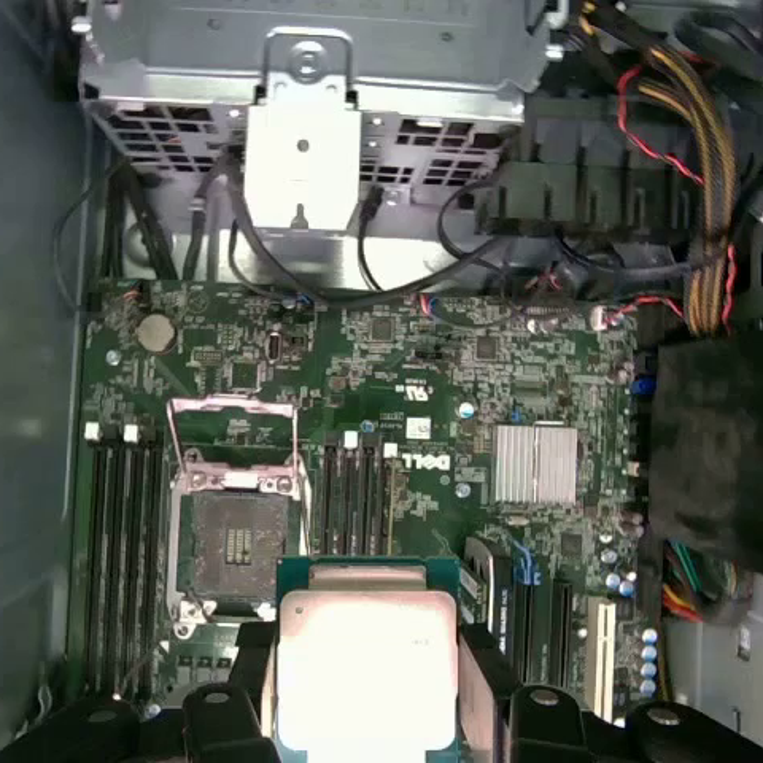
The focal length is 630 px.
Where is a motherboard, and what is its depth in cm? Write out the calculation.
Location: (399, 428)
Endpoints: (75, 490), (626, 508)
Size in the image = √((626 − 75)² + (508 − 490)²) = 551 px
Physical size ≈ 30.6 cm
Distance from the camera = focal length × physical size ÷ size in the image = 630 × 30.6 ÷ 551 = 35.0 cm
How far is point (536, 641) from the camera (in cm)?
34.3
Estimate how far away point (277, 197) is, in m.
0.217
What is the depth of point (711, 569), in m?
0.306
